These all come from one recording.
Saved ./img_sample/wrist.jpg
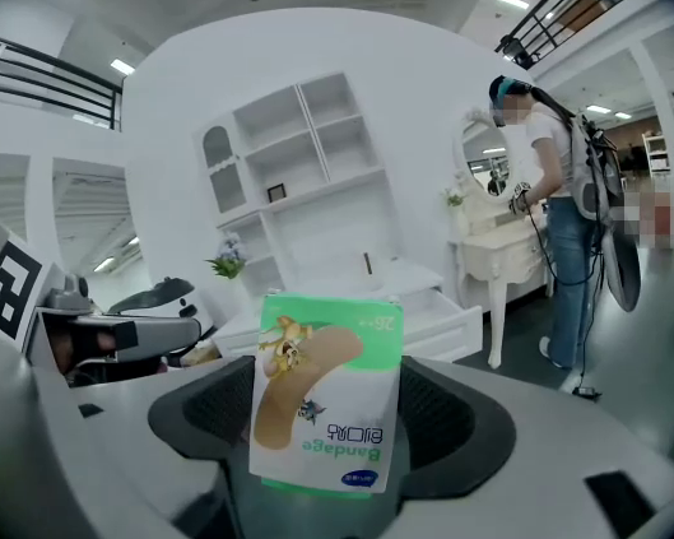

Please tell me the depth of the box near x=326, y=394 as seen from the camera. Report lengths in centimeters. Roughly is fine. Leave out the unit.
8

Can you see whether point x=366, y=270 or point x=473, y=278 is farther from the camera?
point x=473, y=278

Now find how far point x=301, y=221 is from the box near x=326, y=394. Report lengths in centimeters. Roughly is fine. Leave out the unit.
122

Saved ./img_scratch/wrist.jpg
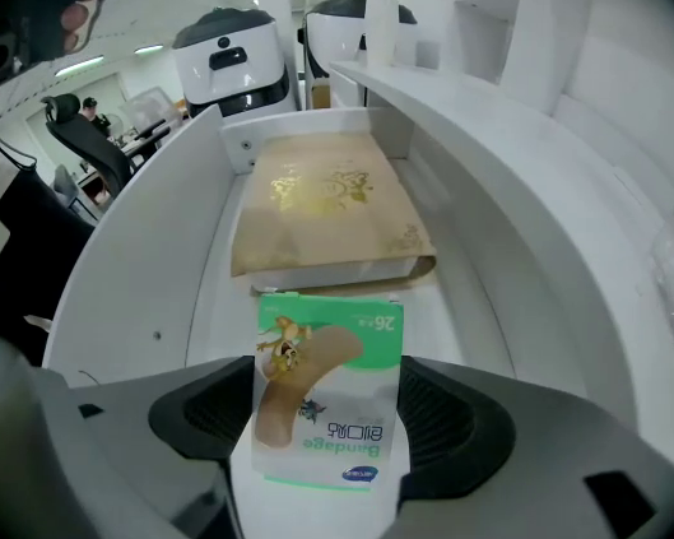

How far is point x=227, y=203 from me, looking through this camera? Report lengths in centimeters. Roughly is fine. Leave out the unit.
23

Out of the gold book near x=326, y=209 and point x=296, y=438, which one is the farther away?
gold book near x=326, y=209

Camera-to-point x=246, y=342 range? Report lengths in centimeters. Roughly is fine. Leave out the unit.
14

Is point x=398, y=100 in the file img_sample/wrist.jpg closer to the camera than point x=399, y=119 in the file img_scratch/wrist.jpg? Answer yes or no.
no

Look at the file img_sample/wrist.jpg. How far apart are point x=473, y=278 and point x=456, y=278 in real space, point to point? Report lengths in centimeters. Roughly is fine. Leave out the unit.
12

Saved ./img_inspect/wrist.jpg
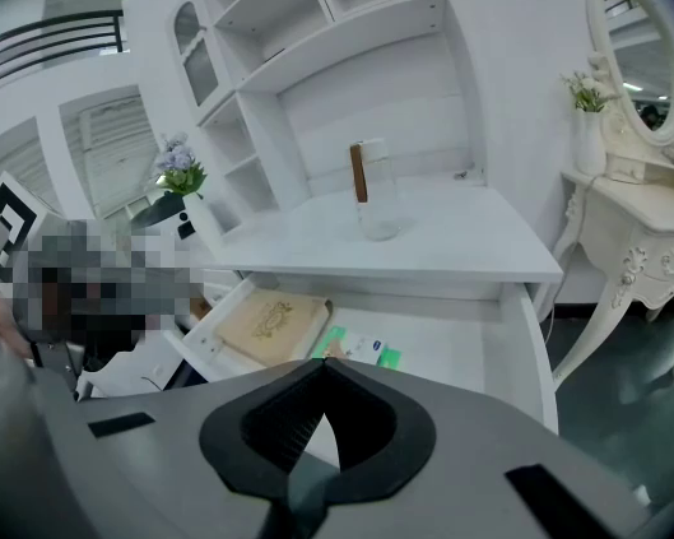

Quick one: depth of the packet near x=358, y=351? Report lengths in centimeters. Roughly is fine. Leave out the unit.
28

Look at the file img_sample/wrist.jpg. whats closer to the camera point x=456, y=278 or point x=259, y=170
point x=259, y=170

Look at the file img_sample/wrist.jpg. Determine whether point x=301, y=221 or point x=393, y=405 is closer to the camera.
point x=393, y=405

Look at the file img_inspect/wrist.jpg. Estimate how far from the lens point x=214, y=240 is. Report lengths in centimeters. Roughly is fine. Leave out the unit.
59

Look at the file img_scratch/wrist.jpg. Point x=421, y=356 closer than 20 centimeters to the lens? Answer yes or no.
yes

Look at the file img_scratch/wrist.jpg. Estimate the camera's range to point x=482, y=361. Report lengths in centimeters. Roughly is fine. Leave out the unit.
14

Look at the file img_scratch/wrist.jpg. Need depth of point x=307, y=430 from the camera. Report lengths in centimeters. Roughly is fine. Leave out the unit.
7

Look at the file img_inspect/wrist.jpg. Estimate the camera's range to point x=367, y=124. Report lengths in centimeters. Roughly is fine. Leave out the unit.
63

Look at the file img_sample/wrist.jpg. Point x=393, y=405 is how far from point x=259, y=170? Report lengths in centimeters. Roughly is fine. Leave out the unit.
134

